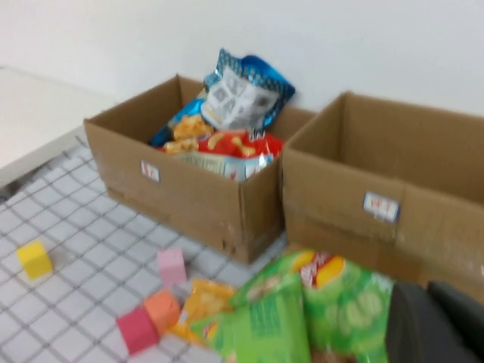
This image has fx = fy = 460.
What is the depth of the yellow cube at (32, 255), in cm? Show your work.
True span ≈ 5.0 cm
Endpoints: (26, 243), (42, 275)
Span in pixels = √((42 − 26)² + (275 − 243)²) = 36 px
Distance = focal length × true span / span in pixels = 460 × 5.0 / 36 = 63.9 cm
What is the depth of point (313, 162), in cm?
51.2
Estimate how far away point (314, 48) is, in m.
0.654
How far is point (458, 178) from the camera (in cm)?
61.2
